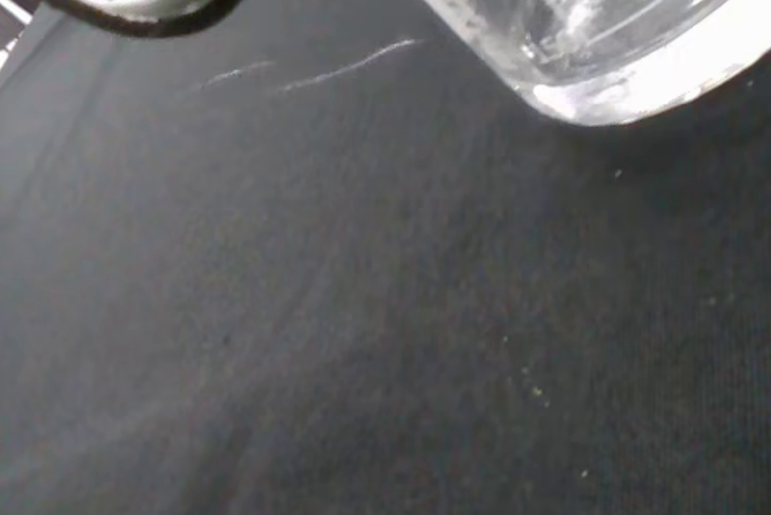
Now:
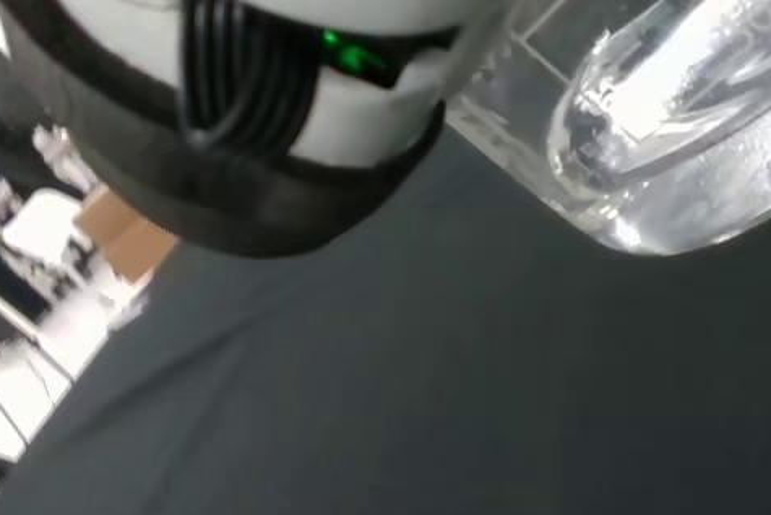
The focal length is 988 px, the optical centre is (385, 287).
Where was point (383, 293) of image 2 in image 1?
out of view
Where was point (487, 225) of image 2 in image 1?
out of view
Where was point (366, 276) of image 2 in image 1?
out of view
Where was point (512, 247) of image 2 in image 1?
out of view
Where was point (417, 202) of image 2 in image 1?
out of view
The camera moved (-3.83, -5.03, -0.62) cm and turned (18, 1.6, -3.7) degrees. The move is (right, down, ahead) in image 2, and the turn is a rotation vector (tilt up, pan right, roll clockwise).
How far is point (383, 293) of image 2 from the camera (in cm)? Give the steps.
Same point in image 1: out of view, so can't triangulate
Estimated depth ≈ 45.7 cm
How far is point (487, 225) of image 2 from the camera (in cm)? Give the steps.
Same point in image 1: out of view, so can't triangulate
Estimated depth ≈ 43.3 cm
